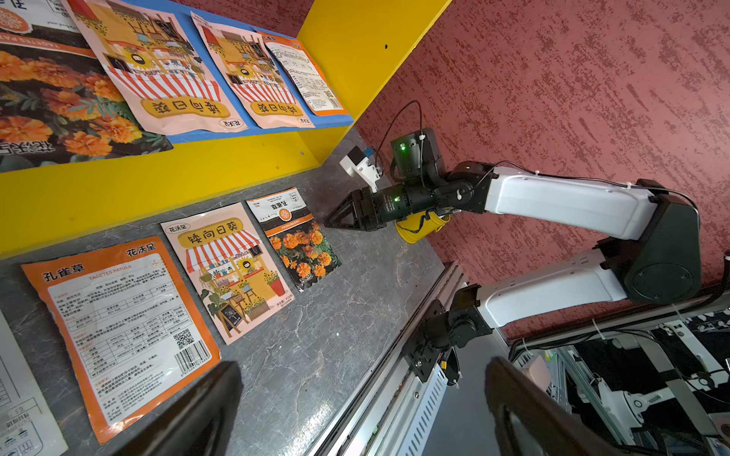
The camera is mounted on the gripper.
Input: Measure the orange-edged bag located at (140, 344) for me, longest side.
Output: ~17.0 centimeters
